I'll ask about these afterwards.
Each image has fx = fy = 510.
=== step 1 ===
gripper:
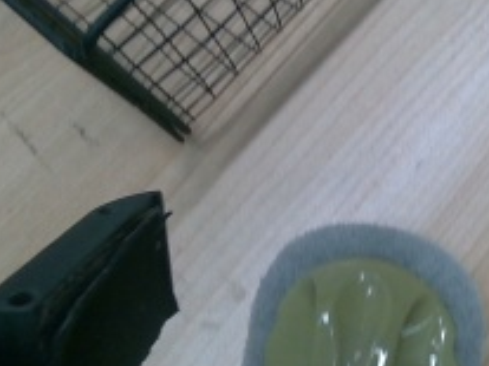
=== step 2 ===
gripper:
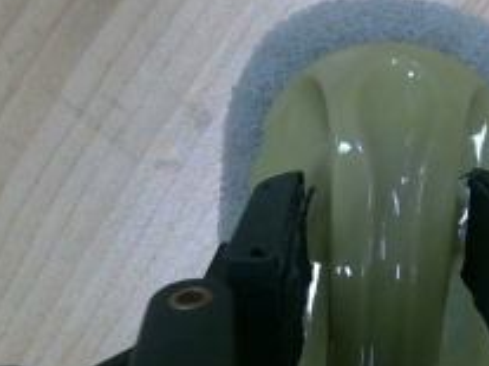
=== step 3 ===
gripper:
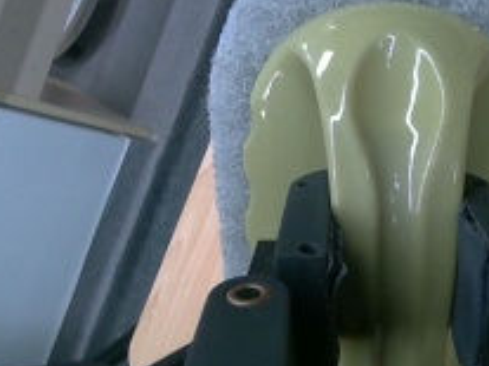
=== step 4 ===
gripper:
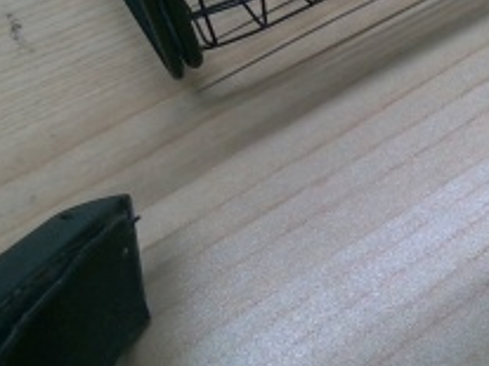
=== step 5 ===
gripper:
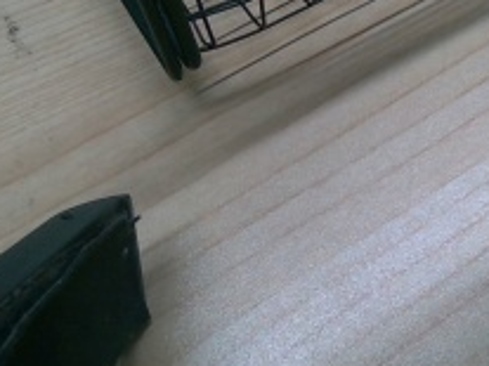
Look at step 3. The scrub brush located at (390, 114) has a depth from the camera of 8.3 centimetres.
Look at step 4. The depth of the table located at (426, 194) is 10.2 centimetres.
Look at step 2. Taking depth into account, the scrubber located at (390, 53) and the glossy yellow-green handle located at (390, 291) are 4.5 centimetres apart.
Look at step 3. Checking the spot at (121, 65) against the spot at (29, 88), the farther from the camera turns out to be the spot at (121, 65).
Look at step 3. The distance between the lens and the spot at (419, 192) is 8.1 centimetres.
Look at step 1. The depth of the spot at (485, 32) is 19.9 centimetres.
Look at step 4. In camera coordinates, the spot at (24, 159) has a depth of 12.2 centimetres.
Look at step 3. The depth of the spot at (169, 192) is 151.7 centimetres.
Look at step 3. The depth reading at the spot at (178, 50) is 159.8 centimetres.
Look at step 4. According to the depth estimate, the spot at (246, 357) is 9.4 centimetres from the camera.
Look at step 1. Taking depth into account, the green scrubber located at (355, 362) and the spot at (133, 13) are 18.4 centimetres apart.
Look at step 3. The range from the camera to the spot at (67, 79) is 200.9 centimetres.
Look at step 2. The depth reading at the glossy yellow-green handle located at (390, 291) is 8.6 centimetres.
